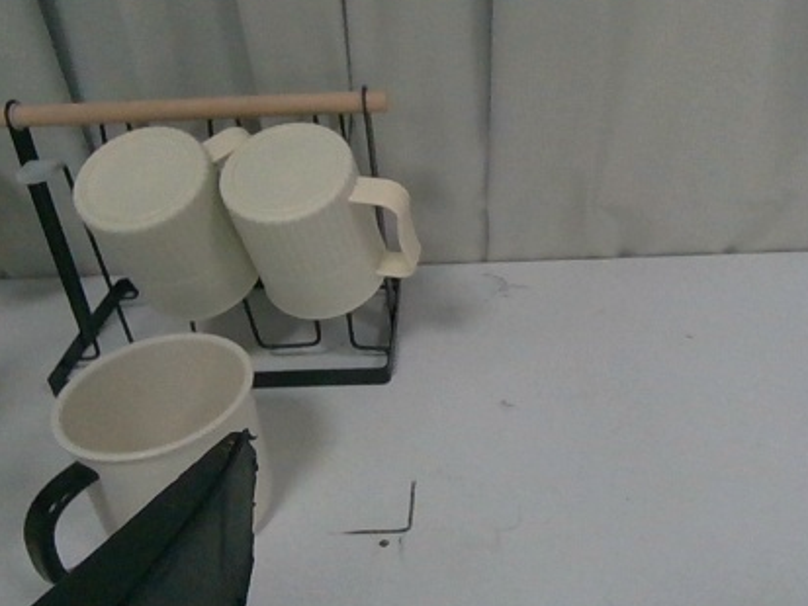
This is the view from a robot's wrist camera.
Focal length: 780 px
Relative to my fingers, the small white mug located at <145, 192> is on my left.
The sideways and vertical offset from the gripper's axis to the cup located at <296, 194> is 10.7 centimetres left and 10.9 centimetres down.
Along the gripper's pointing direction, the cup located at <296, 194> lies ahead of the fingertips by 30.4 centimetres.
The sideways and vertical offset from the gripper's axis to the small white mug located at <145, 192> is 18.8 centimetres left and 10.8 centimetres down.
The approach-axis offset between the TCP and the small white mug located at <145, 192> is 30.5 centimetres.
